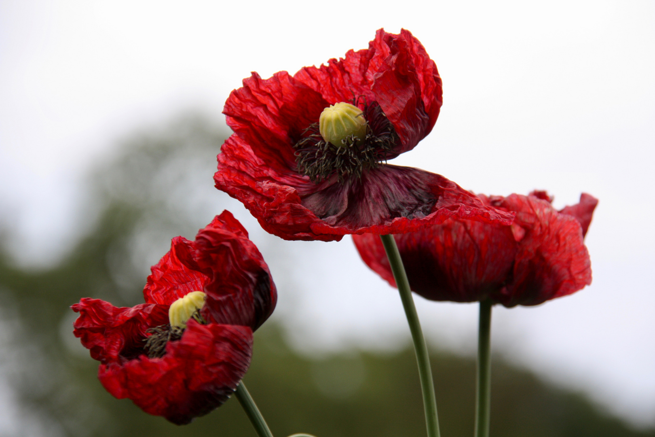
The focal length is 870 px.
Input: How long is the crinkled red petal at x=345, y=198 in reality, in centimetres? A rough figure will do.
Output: It's about 10 cm long.
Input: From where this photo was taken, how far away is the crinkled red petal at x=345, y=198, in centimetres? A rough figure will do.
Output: Approximately 29 cm.
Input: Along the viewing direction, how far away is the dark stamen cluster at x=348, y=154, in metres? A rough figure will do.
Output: The depth is 0.29 m.
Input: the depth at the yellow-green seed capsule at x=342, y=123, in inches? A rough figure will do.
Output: That's 11 in.
